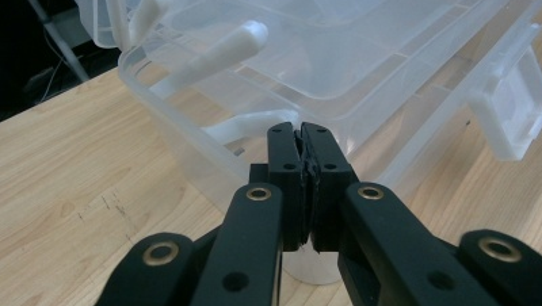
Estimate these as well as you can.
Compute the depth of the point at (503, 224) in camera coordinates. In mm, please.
197 millimeters
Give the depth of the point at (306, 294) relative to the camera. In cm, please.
18.0 centimeters
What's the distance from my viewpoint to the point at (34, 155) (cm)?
29.6 centimeters
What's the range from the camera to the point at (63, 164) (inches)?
11.1 inches
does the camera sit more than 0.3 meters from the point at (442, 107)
no
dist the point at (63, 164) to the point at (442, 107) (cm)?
31.7 centimeters
